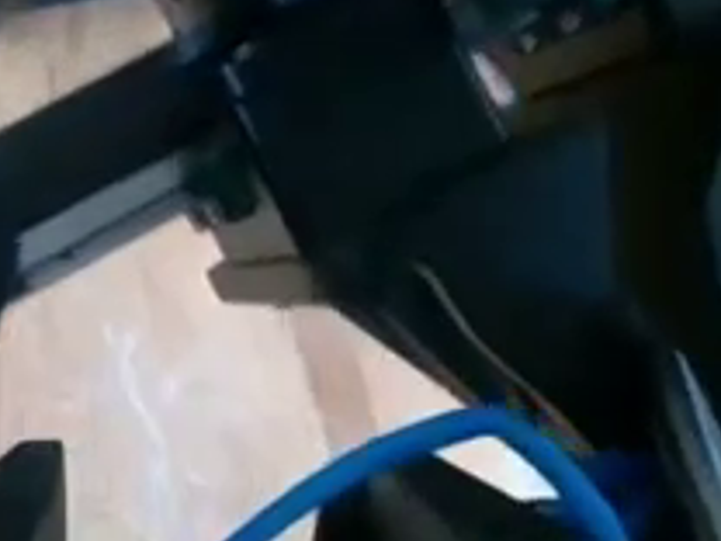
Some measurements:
[request] Work out how far the surface at <393, 199> is from the camera's viewpoint.
[reply] ~4.3 inches.
[request] dist the surface at <393, 199> to the surface at <438, 293>?
[reply] ~0.4 inches.
[request] the depth at the surface at <53, 397>?
[reply] ~12.5 inches.
[request] Less than 21 inches between the lens and the surface at <199, 383>? (yes/no)
[reply] Yes.
